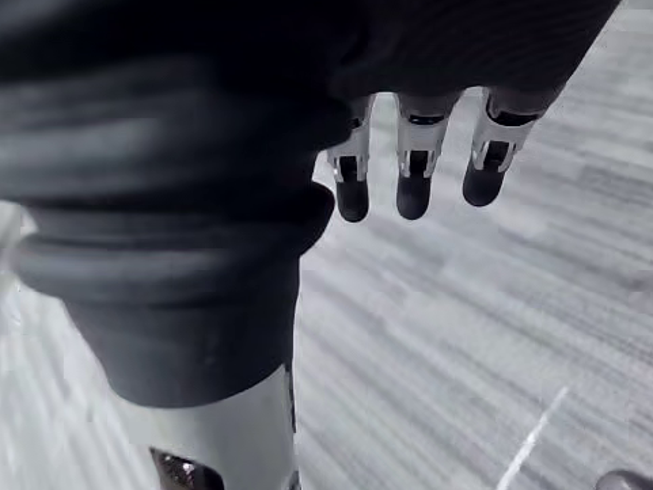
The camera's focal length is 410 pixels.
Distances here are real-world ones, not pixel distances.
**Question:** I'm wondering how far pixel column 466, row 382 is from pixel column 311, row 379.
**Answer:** 28.6 cm.

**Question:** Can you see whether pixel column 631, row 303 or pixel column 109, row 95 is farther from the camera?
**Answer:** Pixel column 631, row 303.

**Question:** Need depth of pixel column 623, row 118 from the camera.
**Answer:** 58.6 cm.

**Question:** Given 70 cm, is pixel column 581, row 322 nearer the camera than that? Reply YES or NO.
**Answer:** YES.

